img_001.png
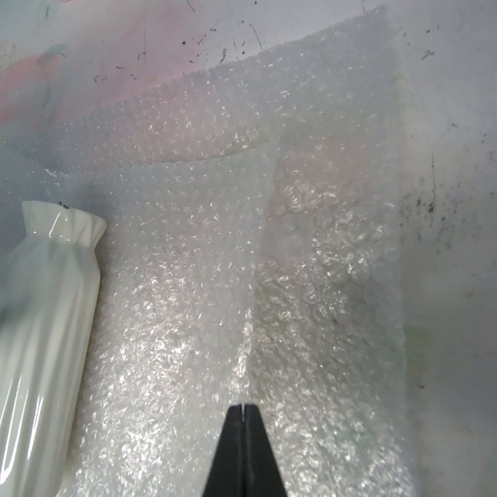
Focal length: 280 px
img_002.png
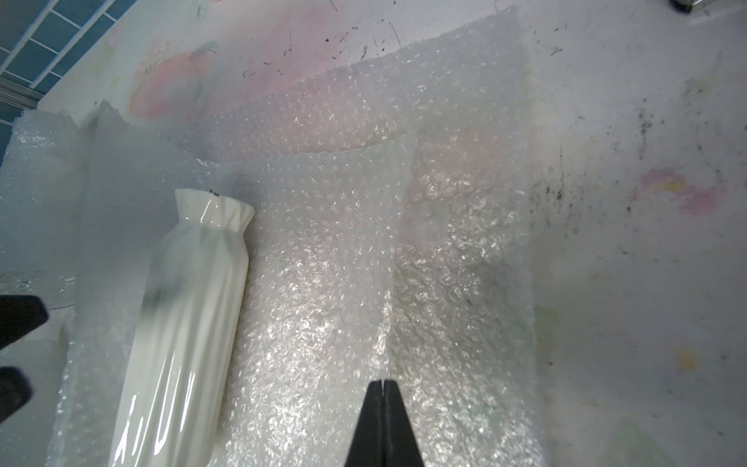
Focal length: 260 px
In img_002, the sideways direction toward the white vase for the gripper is left.
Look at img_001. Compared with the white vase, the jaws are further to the right in the image.
